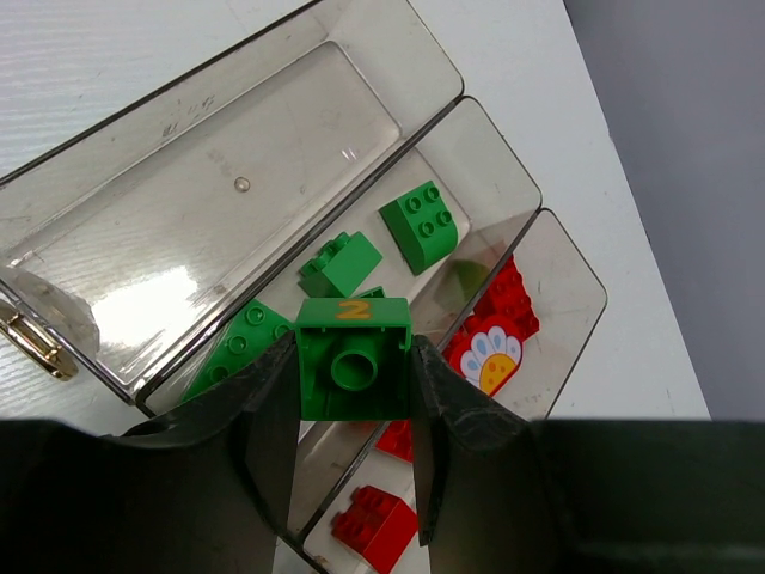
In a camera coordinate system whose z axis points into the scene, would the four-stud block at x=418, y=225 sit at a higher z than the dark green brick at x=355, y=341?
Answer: yes
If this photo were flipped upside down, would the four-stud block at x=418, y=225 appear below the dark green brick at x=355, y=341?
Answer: yes
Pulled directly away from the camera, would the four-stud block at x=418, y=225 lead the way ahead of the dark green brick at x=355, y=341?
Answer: yes
